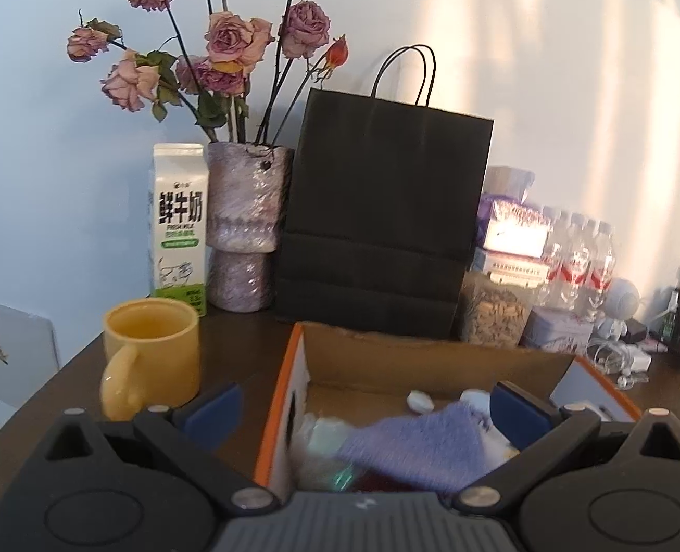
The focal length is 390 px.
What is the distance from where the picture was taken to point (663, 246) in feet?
2.026

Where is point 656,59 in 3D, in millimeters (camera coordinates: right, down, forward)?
(637, -462, 503)

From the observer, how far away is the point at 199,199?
47.6 centimetres

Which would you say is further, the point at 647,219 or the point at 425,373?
the point at 647,219

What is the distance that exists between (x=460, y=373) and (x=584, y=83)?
57.2 cm

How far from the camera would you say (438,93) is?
1.855ft

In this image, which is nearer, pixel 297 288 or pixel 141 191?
pixel 297 288

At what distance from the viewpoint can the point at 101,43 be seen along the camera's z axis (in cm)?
39.5

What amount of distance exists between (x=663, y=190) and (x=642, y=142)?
11.7 centimetres

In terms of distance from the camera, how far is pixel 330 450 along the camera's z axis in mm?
235

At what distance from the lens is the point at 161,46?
0.541 metres

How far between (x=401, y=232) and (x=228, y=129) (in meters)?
0.274

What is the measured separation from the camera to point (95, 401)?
0.312 metres

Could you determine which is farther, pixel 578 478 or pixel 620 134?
pixel 620 134

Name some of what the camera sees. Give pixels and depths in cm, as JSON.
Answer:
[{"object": "purple cloth", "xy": [416, 444], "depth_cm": 25.9}, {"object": "black paper bag", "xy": [379, 213], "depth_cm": 51.5}, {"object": "milk carton", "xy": [180, 226], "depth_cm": 47.2}, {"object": "dark desk", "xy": [245, 353], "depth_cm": 45.5}, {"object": "cardboard box", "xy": [421, 358], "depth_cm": 39.6}, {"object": "yellow mug", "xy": [154, 353], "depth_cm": 30.1}]

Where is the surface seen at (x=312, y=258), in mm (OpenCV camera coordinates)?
(-38, -24, 536)

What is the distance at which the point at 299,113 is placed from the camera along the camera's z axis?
55.9 centimetres

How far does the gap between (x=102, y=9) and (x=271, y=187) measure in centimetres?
56.1
